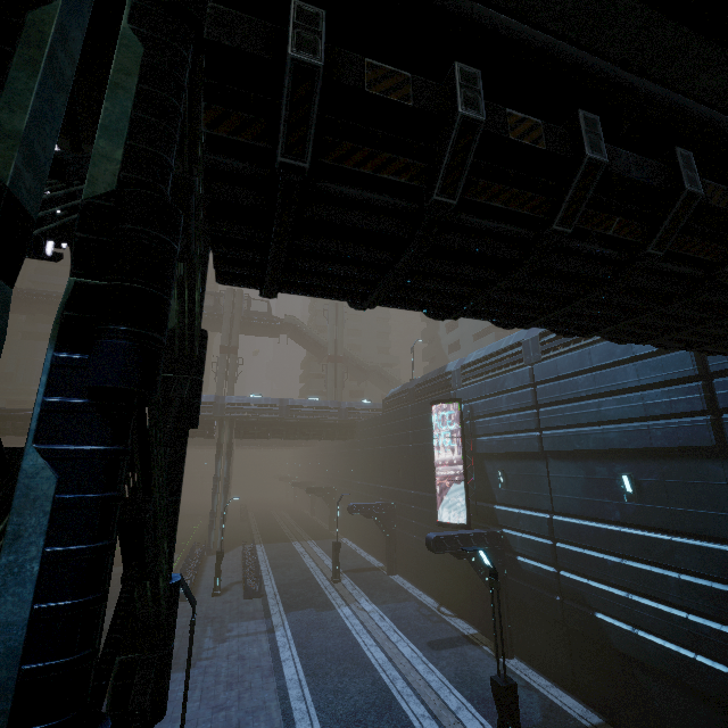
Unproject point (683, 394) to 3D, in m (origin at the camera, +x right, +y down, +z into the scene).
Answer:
(8.88, 0.84, 10.12)

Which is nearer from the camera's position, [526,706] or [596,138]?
[596,138]

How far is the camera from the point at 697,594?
9453 mm

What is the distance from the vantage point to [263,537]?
39.4m

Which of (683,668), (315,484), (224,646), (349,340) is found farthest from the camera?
(349,340)

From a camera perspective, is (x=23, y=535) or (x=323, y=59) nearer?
(x=23, y=535)

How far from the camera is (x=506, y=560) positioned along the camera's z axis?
1605 cm

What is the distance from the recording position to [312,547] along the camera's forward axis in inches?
1369

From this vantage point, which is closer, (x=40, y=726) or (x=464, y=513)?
(x=40, y=726)

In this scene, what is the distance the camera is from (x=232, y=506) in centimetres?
6588

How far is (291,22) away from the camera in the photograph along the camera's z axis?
2531 millimetres

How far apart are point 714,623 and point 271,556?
97.5ft

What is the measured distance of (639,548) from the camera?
10875 millimetres

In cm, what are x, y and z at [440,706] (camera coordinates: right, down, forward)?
(257, 1149, 1220)

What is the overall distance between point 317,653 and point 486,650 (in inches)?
288

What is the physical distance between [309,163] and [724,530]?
12.9m

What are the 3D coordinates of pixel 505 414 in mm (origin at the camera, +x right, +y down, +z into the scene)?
(6675, 2386, 17156)

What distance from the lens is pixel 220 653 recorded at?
617 inches

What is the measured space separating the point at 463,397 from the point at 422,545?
10.3m

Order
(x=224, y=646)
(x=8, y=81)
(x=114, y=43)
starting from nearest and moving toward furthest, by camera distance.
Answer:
(x=8, y=81), (x=114, y=43), (x=224, y=646)

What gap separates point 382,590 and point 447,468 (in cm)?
921

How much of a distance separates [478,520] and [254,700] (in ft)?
38.4

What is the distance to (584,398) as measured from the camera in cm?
1317
